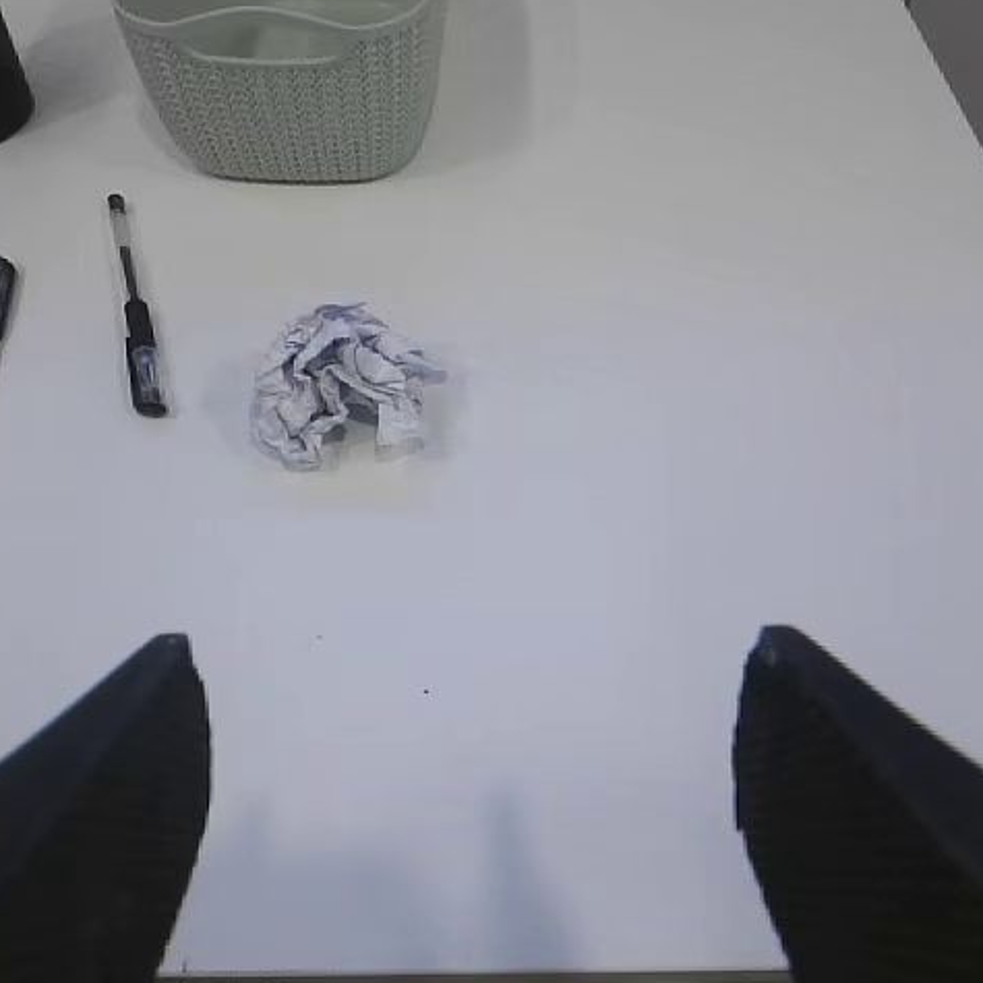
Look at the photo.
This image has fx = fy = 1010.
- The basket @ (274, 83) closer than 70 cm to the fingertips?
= Yes.
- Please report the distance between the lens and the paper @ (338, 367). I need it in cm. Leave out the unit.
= 39.6
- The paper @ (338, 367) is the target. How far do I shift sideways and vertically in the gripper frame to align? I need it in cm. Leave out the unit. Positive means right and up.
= [-4.6, -6.2]
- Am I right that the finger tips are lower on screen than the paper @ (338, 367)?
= Yes.
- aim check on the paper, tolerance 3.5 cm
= No.
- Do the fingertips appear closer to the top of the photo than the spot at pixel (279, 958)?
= Yes.
